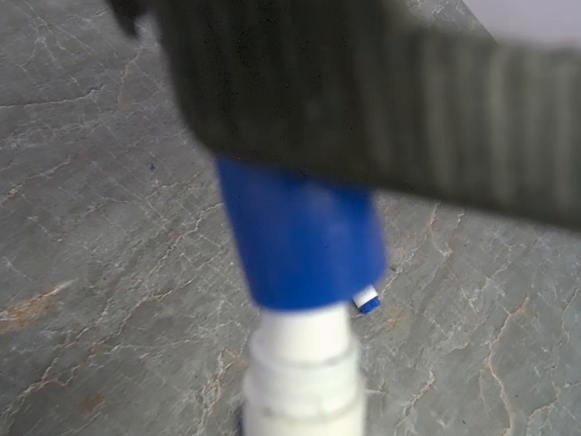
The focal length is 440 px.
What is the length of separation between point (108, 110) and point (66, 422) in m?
0.17

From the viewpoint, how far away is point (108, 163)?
0.25m

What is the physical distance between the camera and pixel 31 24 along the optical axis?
27.6 cm

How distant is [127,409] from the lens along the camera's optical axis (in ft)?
0.64

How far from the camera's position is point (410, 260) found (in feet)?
1.00

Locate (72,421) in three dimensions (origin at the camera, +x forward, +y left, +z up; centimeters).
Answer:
(18.4, 9.4, -8.3)

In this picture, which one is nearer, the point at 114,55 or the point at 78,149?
the point at 78,149

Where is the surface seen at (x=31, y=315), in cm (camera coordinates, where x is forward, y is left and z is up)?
(19.8, 11.8, -4.2)

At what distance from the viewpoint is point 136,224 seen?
239 mm

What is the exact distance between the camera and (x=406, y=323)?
0.912ft

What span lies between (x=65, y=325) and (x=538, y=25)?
57.3 centimetres

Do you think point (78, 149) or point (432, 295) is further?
point (432, 295)

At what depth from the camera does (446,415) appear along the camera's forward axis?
0.26 meters

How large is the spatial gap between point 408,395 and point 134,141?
21.4 cm

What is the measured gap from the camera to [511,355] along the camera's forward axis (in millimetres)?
299

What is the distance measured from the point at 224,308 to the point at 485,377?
0.18m

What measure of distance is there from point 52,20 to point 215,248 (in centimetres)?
17.1

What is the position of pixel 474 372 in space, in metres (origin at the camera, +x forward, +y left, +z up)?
(0.281, -0.120, -0.094)

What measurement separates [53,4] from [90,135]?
9.7 centimetres

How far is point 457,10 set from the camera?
51.8 centimetres
